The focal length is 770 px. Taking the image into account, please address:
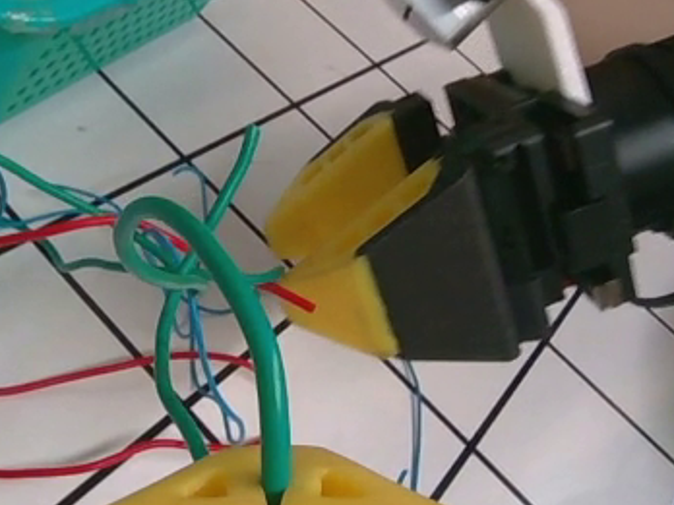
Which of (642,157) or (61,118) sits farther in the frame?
(61,118)

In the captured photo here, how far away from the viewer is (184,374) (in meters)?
0.319

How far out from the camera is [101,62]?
0.385 meters

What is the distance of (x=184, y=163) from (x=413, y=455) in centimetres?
18.2

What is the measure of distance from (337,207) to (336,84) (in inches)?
9.50

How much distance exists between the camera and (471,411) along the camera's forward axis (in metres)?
0.385

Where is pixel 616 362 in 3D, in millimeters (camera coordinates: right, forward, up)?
(161, 464, -63)

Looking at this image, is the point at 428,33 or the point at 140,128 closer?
the point at 428,33

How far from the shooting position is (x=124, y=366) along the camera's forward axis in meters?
0.306

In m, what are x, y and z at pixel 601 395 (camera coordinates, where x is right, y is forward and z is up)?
(0.144, 0.440, -0.078)

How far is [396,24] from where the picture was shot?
59.1 centimetres

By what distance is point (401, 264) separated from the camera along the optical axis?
0.692ft

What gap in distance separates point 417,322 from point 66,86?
0.813 ft

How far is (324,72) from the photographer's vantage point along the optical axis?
19.83 inches

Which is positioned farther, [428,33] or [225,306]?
[225,306]

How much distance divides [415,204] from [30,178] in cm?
19.8

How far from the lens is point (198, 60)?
449 millimetres

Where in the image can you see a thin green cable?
(260, 360)
